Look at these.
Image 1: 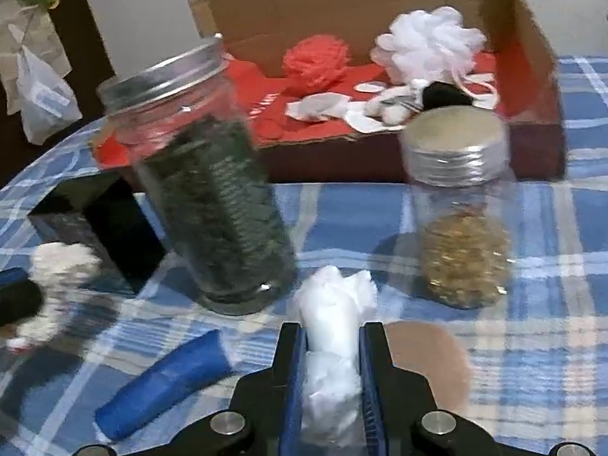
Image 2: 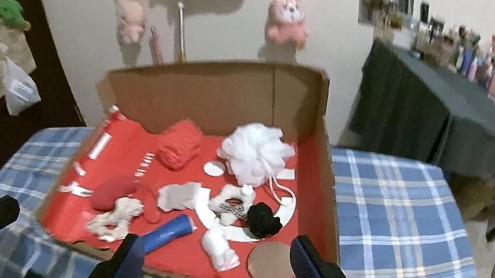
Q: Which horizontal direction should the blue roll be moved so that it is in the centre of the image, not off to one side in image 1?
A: right
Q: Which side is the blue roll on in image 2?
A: left
